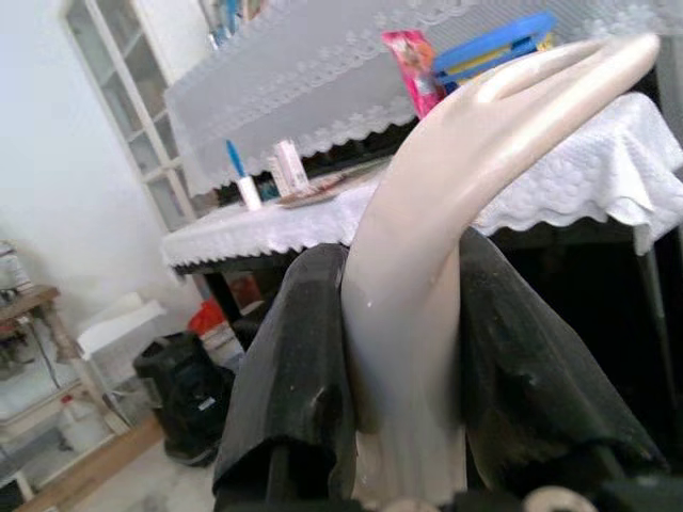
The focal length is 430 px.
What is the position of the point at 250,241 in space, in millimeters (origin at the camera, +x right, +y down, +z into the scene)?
(-245, -19, 1084)

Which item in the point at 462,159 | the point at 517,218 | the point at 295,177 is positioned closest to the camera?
the point at 462,159

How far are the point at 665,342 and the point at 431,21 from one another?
0.726 m

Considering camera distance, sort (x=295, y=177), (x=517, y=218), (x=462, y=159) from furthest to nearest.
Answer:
(x=295, y=177) > (x=517, y=218) > (x=462, y=159)

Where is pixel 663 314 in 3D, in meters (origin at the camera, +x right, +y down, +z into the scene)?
(0.516, 0.107, 0.712)

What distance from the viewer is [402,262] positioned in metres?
0.060

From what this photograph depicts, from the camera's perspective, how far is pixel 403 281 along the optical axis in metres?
0.061

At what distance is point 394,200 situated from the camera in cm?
6.3

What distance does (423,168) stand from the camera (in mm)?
62

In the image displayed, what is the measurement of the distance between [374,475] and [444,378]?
0.024m

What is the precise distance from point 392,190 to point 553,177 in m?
0.604

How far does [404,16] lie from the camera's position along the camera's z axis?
0.894m

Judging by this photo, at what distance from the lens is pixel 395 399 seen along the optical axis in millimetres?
70

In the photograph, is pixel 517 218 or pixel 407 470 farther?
pixel 517 218

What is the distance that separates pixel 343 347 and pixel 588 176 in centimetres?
60.2

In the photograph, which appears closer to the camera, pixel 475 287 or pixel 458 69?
pixel 475 287

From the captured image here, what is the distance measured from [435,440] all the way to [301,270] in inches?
1.46

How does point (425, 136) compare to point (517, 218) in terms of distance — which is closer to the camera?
point (425, 136)

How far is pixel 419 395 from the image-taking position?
6.9 cm

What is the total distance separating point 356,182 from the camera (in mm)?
870

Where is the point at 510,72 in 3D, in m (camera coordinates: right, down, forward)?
(0.023, -0.025, 0.061)

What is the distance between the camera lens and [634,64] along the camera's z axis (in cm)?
5.7
